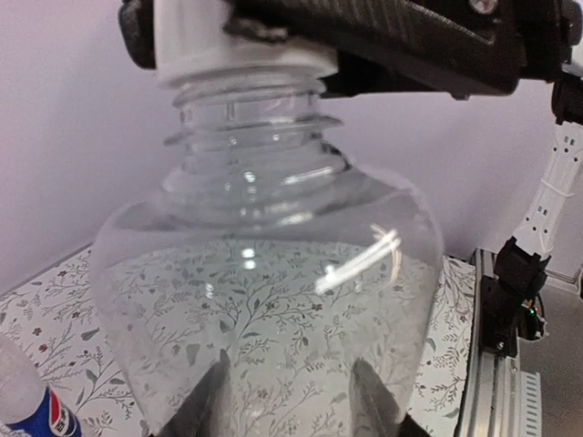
Which has more distance from the camera: the spot at pixel x=551, y=111 or the spot at pixel x=478, y=61? Answer: The spot at pixel x=551, y=111.
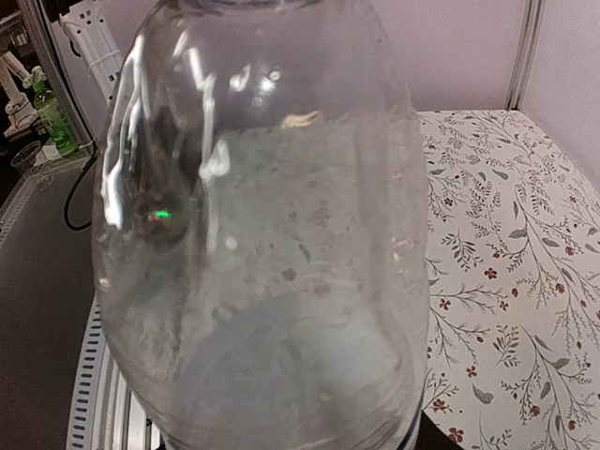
Which has more distance from the camera: the spot at pixel x=527, y=233 or the spot at pixel x=457, y=390? Answer: The spot at pixel x=527, y=233.
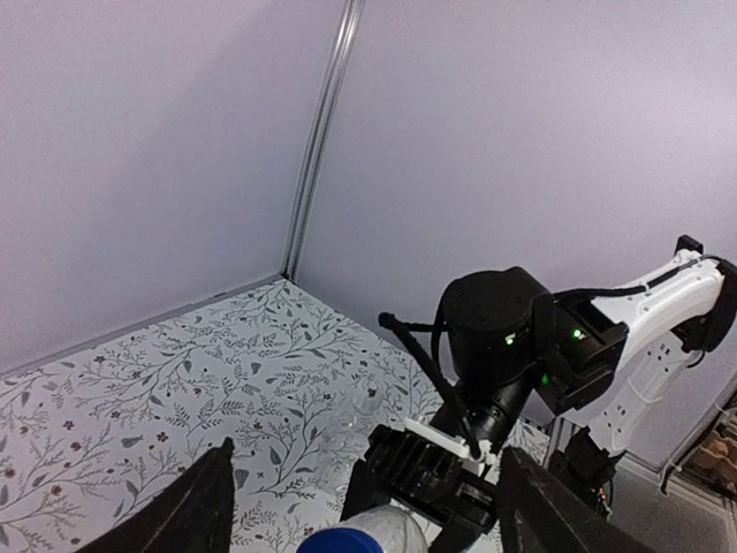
Which has more distance from the camera: the spot at pixel x=513, y=328 or the spot at pixel x=349, y=60? Answer: The spot at pixel x=349, y=60.
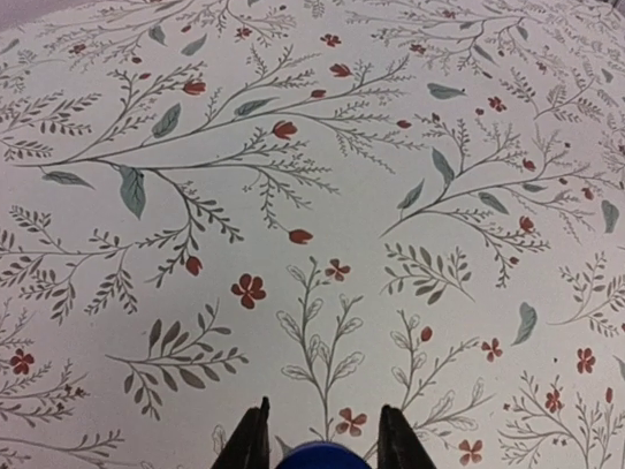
Which has more distance from the camera: the spot at pixel x=214, y=408 or the spot at pixel x=457, y=73? Answer: The spot at pixel x=457, y=73.
